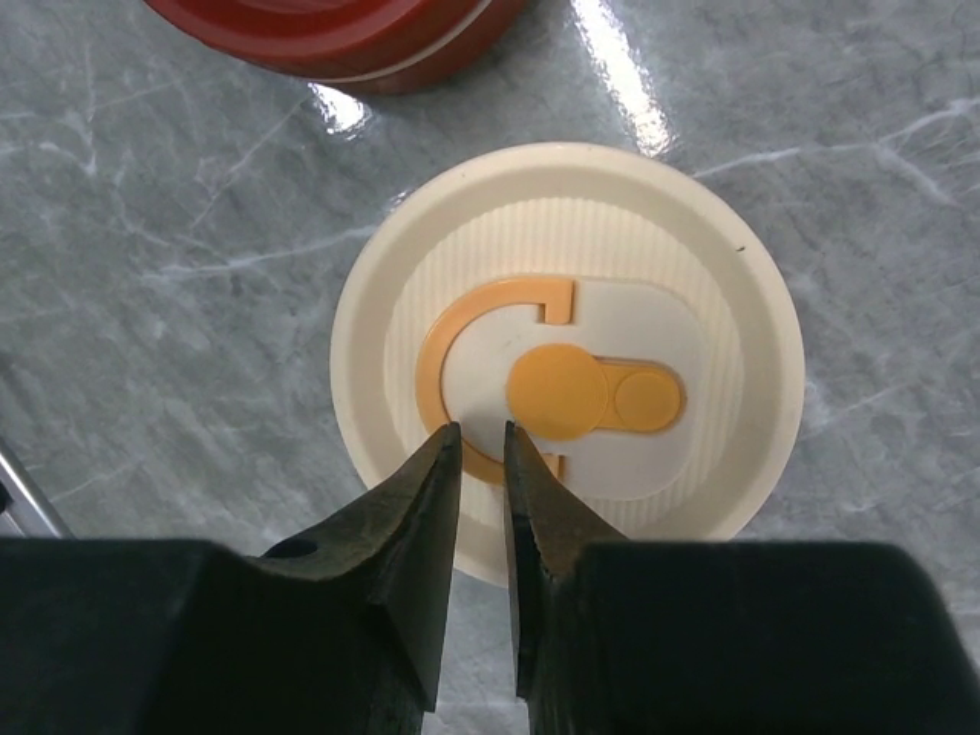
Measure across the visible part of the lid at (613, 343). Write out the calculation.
Physical size ≈ 11.2 cm
Edge pixels: (334, 401), (791, 307)
Size in pixels = sqrt((791 - 334)^2 + (401 - 307)^2) = 467 px
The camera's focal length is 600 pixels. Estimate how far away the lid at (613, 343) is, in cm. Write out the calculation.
Depth = focal length * physical size / size in pixels = 600 * 11.2 / 467 = 14.4 cm
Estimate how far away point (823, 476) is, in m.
0.209
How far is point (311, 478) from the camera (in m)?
0.245
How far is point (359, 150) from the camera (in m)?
0.207
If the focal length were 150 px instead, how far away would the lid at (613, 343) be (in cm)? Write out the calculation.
Depth = focal length * physical size / size in pixels = 150 * 11.2 / 467 = 3.6 cm
